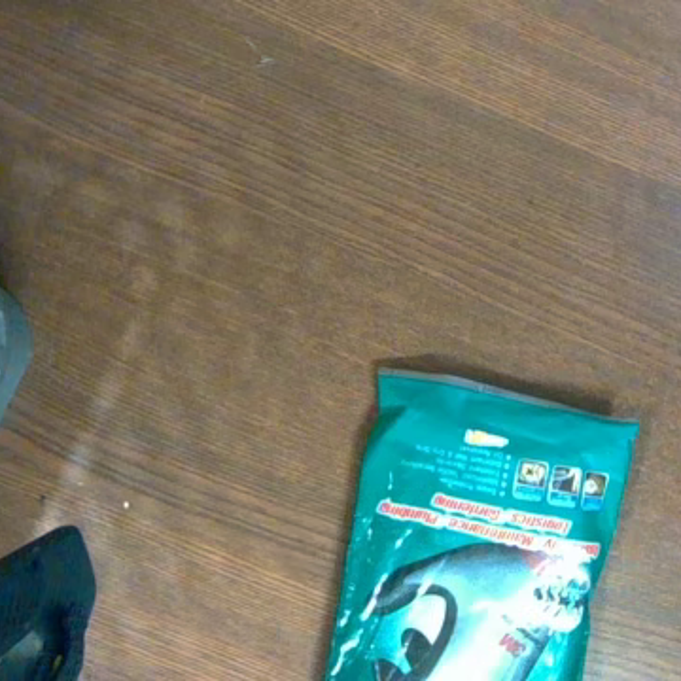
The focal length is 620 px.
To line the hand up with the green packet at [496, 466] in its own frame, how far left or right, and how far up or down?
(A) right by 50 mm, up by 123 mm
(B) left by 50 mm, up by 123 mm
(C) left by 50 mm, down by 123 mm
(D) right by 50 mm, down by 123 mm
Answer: (D) right by 50 mm, down by 123 mm
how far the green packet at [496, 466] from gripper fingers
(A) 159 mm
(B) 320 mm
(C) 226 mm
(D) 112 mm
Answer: (C) 226 mm
